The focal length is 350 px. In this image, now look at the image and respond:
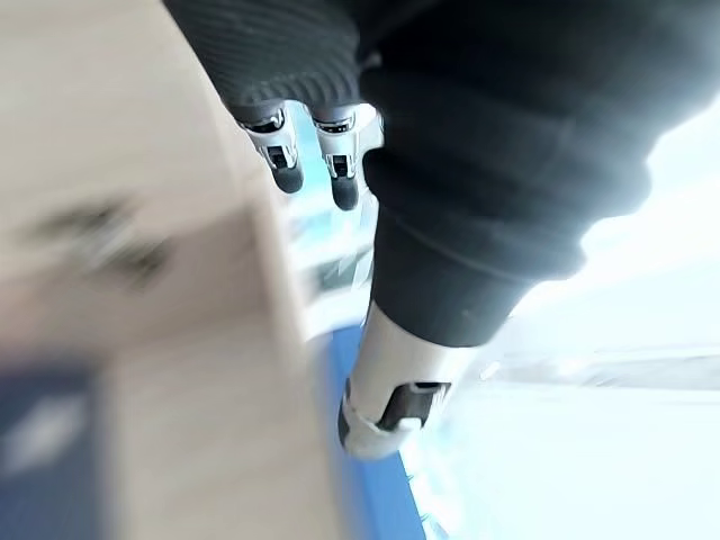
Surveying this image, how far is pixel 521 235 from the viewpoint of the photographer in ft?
0.198

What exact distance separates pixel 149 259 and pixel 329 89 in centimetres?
29.2

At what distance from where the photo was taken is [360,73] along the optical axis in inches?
2.62

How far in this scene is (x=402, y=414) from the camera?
9.4 centimetres

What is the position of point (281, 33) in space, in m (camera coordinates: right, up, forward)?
(-0.017, 0.050, 0.069)

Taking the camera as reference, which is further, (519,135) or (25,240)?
(25,240)

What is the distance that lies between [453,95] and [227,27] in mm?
50

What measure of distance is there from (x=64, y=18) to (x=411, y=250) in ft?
0.676

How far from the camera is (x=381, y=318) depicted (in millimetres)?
82

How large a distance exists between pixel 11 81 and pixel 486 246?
0.245 meters

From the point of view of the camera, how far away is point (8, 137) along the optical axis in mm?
193

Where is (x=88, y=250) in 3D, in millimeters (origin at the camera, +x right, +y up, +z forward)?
(-221, 30, 280)

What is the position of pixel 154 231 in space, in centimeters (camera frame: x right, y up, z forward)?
(-17.0, 4.5, 28.4)

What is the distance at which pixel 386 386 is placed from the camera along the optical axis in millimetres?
90

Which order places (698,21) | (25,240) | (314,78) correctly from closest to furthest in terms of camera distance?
(698,21) < (314,78) < (25,240)

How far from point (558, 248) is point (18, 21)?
9.38 inches

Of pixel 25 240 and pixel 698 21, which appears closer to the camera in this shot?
pixel 698 21

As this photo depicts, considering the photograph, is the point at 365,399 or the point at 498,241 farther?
the point at 365,399

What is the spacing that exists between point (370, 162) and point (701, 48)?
0.049 meters

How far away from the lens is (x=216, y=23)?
6.8 cm

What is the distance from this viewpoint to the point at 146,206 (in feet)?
0.850

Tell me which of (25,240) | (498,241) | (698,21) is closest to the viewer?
(698,21)

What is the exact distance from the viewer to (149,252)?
304 millimetres
